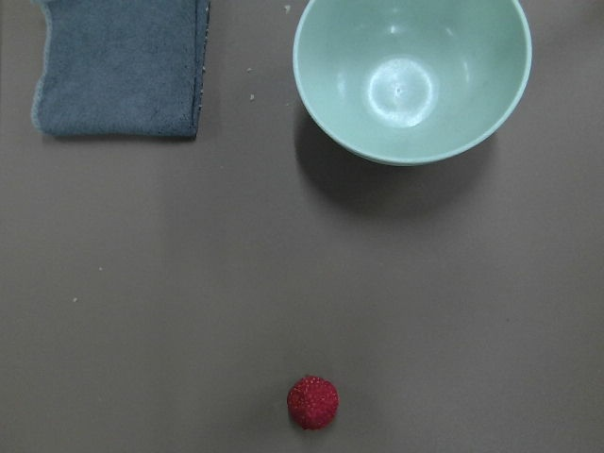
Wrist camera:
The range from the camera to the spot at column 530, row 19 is 30.1 cm.
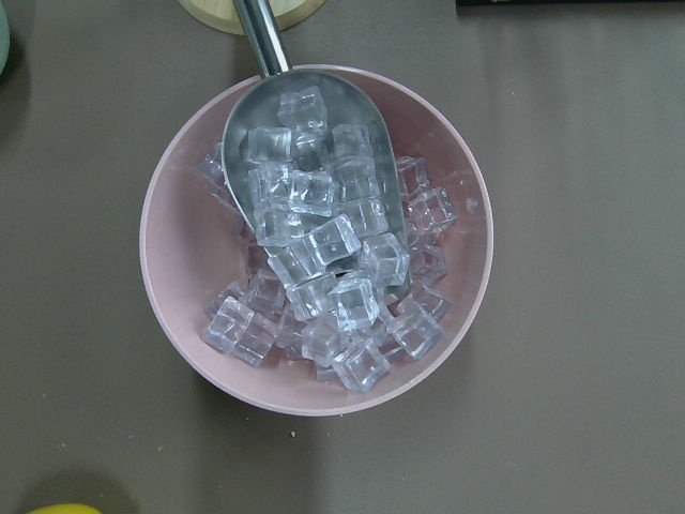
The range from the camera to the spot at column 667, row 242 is 36.4 cm.
